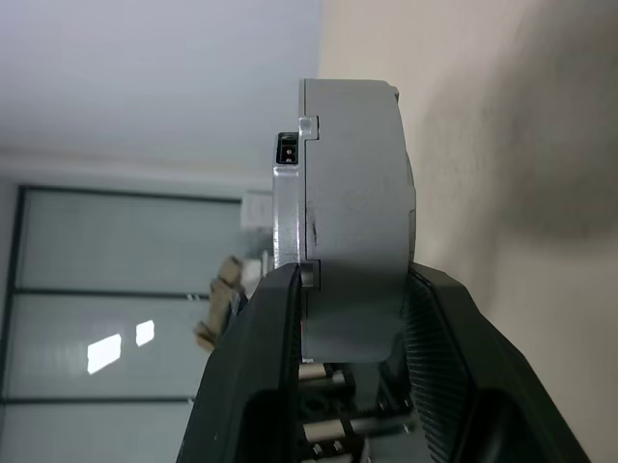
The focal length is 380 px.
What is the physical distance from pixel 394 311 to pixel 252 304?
0.038m

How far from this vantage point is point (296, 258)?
0.098m

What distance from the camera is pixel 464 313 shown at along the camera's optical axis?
0.071m

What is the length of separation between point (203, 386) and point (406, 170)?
6.6cm

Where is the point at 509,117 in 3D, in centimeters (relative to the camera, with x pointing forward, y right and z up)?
(17.8, 9.6, 5.4)

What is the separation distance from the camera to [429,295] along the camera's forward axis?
2.96 inches

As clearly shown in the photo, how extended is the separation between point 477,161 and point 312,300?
0.500 feet

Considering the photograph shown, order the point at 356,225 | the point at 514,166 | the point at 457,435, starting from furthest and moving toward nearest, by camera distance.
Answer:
1. the point at 514,166
2. the point at 356,225
3. the point at 457,435

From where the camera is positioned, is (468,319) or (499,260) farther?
(499,260)

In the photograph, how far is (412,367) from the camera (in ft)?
0.285

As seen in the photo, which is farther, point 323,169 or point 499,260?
point 499,260

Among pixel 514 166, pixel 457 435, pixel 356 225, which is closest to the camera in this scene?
pixel 457 435

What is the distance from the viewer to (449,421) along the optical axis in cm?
6.7

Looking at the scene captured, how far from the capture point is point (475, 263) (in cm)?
20.2

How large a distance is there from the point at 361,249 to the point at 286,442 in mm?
44

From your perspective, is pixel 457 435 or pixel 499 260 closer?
pixel 457 435

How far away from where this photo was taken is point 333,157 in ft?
0.306

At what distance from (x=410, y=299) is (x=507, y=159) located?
125mm

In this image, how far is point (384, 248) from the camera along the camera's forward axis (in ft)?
0.292

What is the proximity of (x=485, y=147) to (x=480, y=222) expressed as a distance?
3.9cm

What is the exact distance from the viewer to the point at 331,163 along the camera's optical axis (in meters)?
0.092

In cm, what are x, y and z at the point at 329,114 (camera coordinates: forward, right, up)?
(10.1, 0.6, 3.1)

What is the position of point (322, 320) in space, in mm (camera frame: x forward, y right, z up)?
(94, 4, -22)
